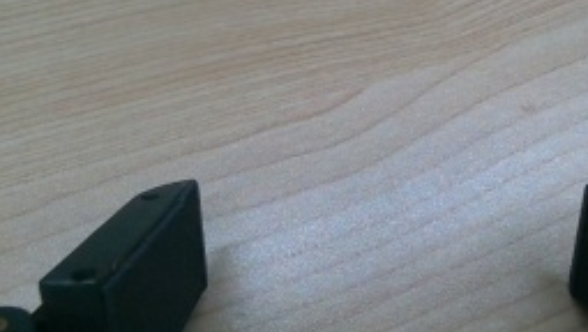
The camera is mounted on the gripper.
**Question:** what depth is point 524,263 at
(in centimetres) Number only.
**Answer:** 10.9

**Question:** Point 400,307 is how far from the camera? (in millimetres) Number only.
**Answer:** 106

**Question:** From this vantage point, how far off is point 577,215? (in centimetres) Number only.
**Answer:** 11.3

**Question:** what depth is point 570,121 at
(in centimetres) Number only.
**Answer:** 12.5

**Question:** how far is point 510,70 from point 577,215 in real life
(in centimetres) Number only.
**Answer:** 4.4

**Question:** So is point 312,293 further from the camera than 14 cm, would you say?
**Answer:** No

